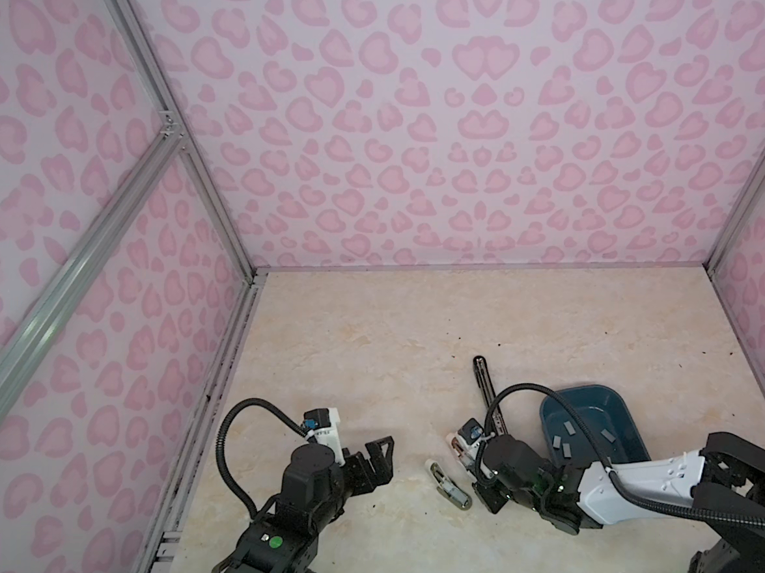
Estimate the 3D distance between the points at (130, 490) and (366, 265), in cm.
68.4
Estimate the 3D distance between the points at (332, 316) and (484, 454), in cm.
58.1
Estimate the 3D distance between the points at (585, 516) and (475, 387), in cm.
42.1
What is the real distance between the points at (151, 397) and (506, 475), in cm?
67.9
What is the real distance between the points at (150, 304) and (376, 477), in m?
0.542
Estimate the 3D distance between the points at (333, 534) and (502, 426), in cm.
35.6
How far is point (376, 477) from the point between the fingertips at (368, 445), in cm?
9.5
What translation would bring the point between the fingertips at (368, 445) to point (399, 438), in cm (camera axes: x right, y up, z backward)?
4.1, -1.5, -10.4
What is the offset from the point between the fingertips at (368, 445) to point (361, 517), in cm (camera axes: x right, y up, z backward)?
-1.6, -12.9, -1.3
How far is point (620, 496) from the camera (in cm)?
56.9
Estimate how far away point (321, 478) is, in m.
0.631
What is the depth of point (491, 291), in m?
1.188
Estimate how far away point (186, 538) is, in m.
0.832
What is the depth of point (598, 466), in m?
0.632
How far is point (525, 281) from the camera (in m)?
1.212
